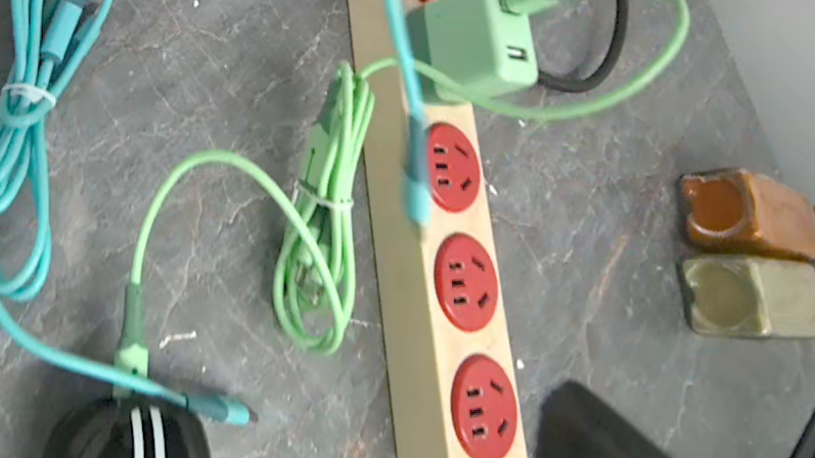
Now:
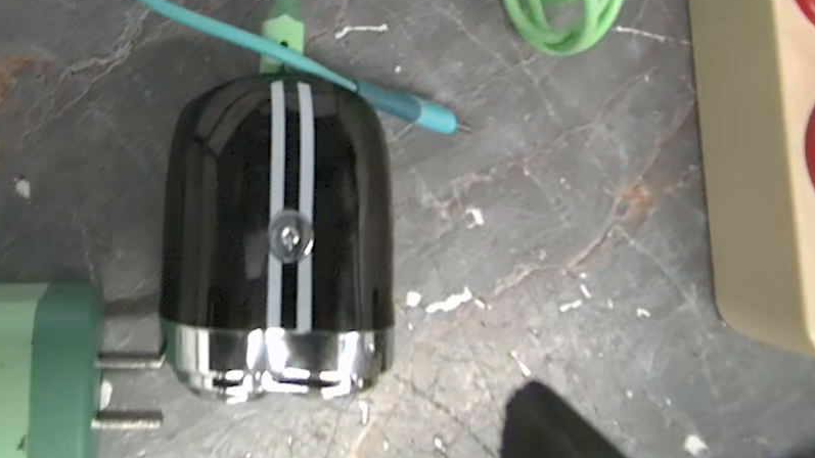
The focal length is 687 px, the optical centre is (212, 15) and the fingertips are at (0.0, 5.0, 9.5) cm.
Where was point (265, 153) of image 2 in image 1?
out of view
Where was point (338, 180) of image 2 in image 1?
out of view
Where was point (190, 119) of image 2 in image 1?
[60, 446]
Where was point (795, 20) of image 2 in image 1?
[441, 321]
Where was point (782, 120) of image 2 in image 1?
[439, 390]
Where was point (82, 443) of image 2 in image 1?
out of view
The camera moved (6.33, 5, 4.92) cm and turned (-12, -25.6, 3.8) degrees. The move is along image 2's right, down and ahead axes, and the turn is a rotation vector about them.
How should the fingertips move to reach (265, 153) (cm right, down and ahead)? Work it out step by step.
In image 1: out of view, so can't triangulate
Depth by eye ≈ 15.9 cm
Right of the camera ≈ 1.2 cm
Down from the camera ≈ 3.0 cm
Offset = (right, down, depth) - fingertips = (1.2, 3.0, 15.9) - (0.0, 5.0, 9.5) = (1.2, -2.0, 6.4) cm
If I closed now, would that point be between the fingertips? no
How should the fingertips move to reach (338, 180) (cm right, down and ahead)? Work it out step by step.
In image 1: out of view, so can't triangulate
Depth by eye ≈ 16.0 cm
Right of the camera ≈ 3.0 cm
Down from the camera ≈ 3.6 cm
Offset = (right, down, depth) - fingertips = (3.0, 3.6, 16.0) - (0.0, 5.0, 9.5) = (3.0, -1.4, 6.5) cm
If I closed now, would that point be between the fingertips? no
